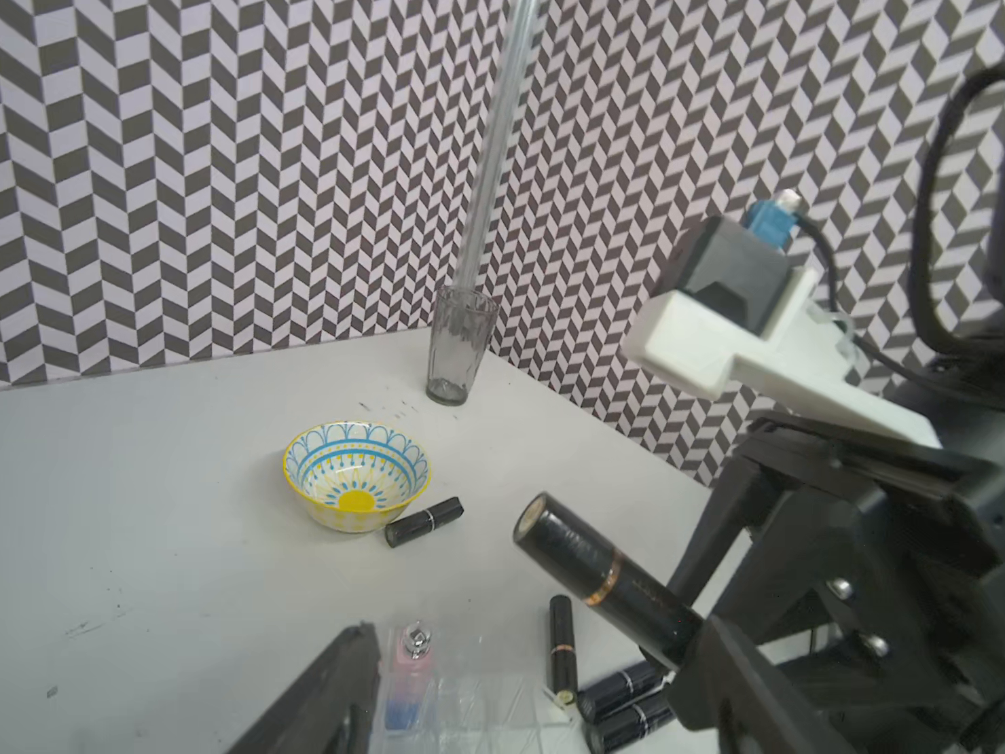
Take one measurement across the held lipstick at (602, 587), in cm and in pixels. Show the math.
Actual size ≈ 1.8 cm
Opposite edges: (588, 604), (628, 557)
Size in the image = sqrt((628 - 588)^2 + (604 - 557)^2) = 62 px
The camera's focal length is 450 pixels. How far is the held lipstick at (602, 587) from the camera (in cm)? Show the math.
Depth = focal length * actual size / size in the image = 450 * 1.8 / 62 = 13.1 cm
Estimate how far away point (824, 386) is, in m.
0.129
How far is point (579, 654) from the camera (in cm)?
36.9
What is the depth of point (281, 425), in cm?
48.5
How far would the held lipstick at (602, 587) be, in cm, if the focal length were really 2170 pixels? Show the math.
Depth = focal length * actual size / size in the image = 2170 * 1.8 / 62 = 63.0 cm
